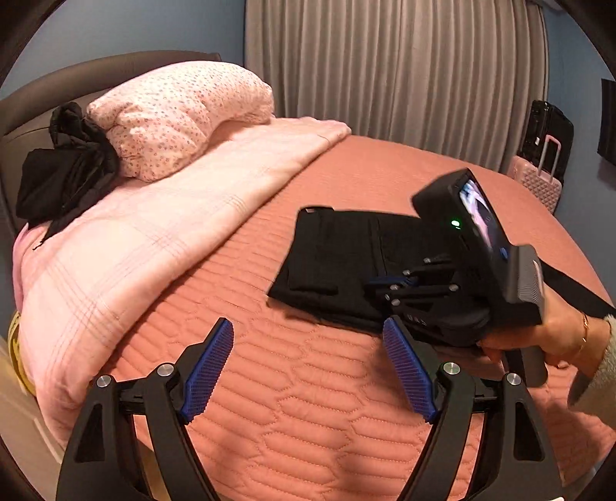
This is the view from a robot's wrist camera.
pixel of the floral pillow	(180, 115)
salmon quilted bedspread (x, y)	(292, 385)
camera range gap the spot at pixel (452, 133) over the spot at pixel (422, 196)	47.0 inches.
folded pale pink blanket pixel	(153, 239)
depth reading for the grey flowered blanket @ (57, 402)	No grey flowered blanket in this image.
